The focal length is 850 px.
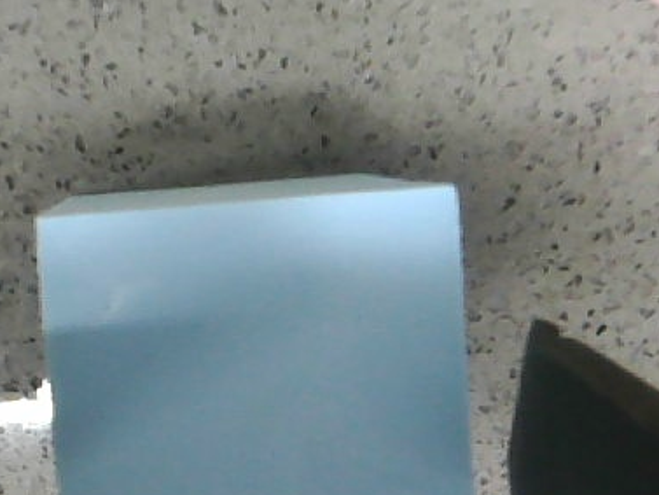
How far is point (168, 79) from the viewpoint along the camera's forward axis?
175mm

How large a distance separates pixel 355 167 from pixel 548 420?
93 millimetres

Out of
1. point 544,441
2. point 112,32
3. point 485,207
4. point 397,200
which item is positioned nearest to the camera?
point 544,441

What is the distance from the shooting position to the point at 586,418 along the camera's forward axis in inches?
3.70

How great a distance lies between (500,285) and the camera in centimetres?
19.5

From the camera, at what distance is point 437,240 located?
0.13m

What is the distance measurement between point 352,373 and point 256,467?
19 mm

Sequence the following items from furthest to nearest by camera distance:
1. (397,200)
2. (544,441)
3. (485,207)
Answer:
(485,207), (397,200), (544,441)

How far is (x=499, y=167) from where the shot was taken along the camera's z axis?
19.2 cm

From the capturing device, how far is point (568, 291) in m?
0.20

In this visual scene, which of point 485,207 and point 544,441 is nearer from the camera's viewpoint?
point 544,441

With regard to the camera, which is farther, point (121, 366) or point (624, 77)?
point (624, 77)

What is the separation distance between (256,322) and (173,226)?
1.8 centimetres

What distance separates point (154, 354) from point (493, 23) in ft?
0.37

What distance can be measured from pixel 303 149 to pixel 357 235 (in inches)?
2.40

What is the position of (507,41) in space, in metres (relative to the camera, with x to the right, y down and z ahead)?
(0.039, -0.045, 0.190)

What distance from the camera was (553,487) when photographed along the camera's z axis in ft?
0.33

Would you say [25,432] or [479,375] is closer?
[25,432]

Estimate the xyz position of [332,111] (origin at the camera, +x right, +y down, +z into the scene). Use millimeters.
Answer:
(1, -29, 183)

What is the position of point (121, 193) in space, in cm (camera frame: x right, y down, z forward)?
(-4.2, -1.1, 16.9)

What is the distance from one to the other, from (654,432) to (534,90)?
0.12 meters

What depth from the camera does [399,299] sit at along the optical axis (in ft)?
0.42

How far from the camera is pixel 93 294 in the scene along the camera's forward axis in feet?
0.39
